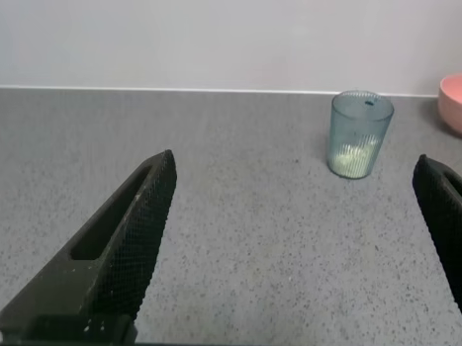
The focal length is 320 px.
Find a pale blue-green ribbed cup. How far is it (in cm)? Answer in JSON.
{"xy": [363, 110], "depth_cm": 47.8}
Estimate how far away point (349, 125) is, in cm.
42.7
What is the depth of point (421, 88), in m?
0.67
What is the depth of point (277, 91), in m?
0.70
